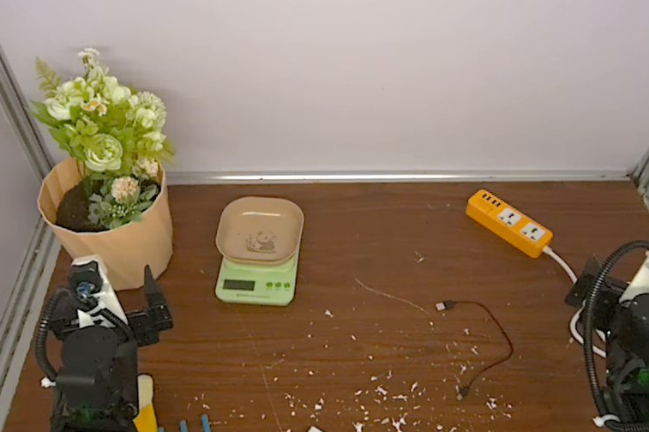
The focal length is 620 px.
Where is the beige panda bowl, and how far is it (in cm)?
(251, 231), 110.3 cm
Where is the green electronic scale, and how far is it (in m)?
(240, 283), 1.063 m
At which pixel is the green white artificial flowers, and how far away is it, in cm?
(117, 145), 91.4 cm
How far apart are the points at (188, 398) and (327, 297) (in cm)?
27.9
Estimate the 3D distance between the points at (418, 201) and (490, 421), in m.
0.450
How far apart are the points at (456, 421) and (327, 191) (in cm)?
51.1
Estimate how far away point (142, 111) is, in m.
0.934
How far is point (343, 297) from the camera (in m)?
1.055
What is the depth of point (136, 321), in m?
0.744
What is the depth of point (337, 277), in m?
1.084
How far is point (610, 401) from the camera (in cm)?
66.7
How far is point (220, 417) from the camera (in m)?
0.921
